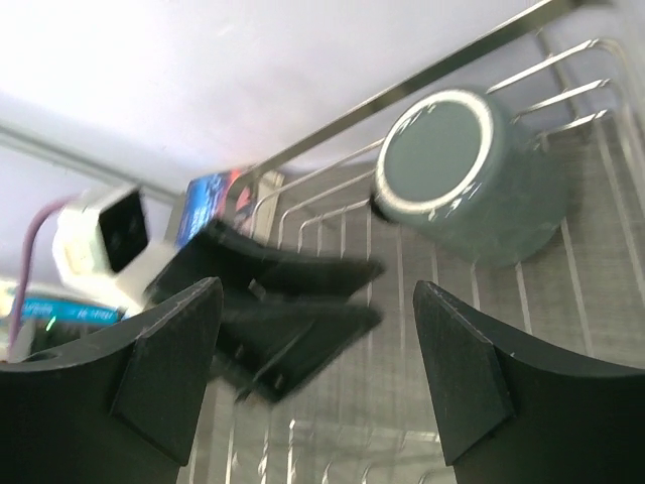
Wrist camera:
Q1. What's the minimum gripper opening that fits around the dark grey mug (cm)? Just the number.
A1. 8

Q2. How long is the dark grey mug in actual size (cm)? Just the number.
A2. 12

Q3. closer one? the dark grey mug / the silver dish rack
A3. dark grey mug

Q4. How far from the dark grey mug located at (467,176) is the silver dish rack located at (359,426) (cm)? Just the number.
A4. 23

